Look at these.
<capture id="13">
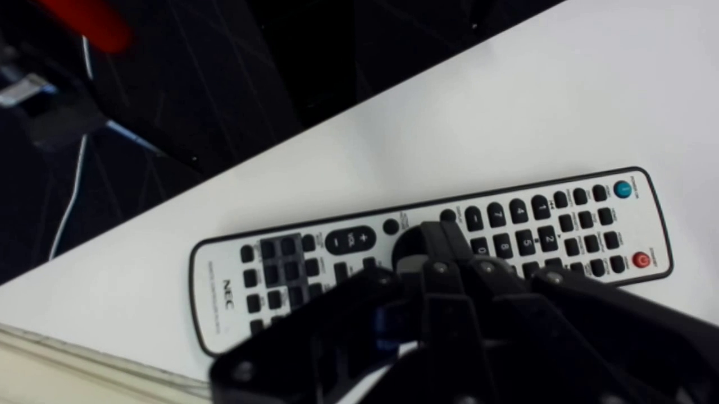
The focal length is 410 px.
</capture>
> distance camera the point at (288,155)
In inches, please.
around 7.9 inches
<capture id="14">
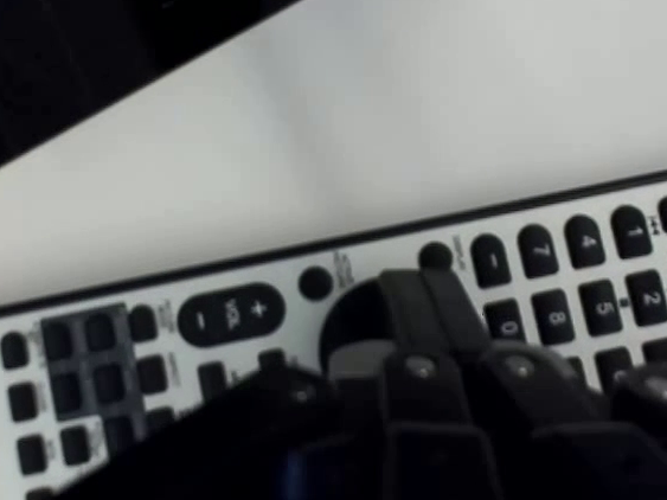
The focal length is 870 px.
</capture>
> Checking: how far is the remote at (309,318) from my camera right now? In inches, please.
around 7.1 inches
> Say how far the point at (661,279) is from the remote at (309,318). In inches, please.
around 2.9 inches
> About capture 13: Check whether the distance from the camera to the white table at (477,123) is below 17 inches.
yes
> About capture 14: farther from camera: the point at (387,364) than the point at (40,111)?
no
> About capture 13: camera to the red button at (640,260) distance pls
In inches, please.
around 7.4 inches
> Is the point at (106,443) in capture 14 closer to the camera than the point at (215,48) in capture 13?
yes
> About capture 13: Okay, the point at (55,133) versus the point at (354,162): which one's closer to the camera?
the point at (55,133)
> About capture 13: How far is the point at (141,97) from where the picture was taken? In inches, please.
around 37.5 inches
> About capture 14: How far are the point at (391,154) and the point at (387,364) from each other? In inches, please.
around 3.3 inches
